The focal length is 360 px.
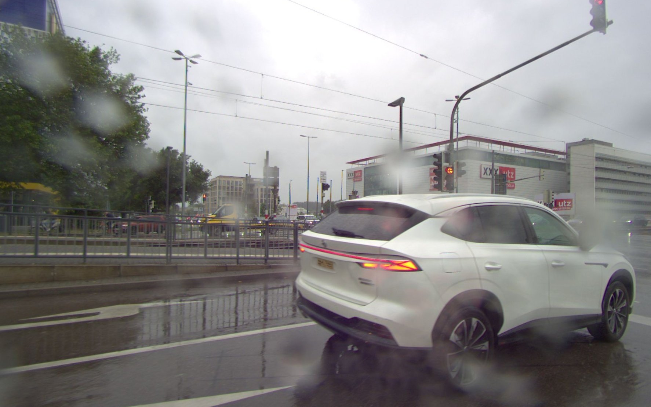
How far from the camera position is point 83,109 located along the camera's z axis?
120ft

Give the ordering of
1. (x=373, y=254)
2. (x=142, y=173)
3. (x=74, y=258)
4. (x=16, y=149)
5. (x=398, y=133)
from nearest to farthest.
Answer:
(x=373, y=254), (x=74, y=258), (x=398, y=133), (x=16, y=149), (x=142, y=173)

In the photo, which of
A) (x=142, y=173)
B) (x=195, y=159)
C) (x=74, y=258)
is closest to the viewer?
(x=74, y=258)

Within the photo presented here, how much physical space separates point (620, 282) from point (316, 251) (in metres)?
3.94

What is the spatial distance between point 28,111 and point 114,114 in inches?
408

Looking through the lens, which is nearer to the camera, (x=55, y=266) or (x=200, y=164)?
(x=55, y=266)

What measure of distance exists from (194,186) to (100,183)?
1930 cm

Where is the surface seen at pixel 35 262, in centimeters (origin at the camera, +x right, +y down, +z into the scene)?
(-493, 97, 605)

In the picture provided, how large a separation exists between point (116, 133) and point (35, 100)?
24.4 ft

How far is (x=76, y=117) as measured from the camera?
29.2m

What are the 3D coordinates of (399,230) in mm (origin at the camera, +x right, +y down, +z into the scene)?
(589, 208, 2863)

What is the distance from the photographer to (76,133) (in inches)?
1147

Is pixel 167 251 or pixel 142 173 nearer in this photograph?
pixel 167 251

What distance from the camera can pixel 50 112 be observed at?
29114mm

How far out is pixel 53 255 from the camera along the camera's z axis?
6329mm

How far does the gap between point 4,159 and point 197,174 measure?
1000 inches

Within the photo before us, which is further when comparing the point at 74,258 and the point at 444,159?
the point at 444,159

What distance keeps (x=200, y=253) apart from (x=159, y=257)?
1.52 metres

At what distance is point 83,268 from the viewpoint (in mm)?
6333

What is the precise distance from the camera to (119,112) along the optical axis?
3206 cm

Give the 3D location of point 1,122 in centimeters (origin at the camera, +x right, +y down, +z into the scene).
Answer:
(-2654, -638, 2927)

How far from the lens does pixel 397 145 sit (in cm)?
1061

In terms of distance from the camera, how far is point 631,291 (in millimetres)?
4753
